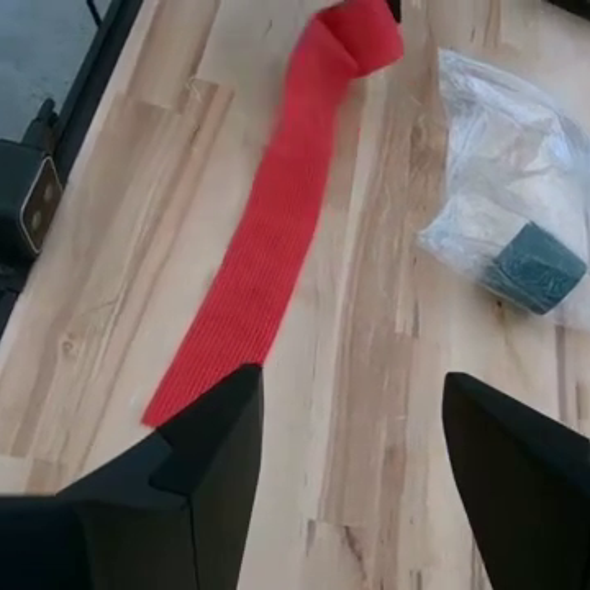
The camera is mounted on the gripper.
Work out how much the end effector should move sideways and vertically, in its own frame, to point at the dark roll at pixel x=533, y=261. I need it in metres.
right: 0.14 metres and down: 0.05 metres
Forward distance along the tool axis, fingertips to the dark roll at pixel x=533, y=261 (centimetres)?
~25 centimetres
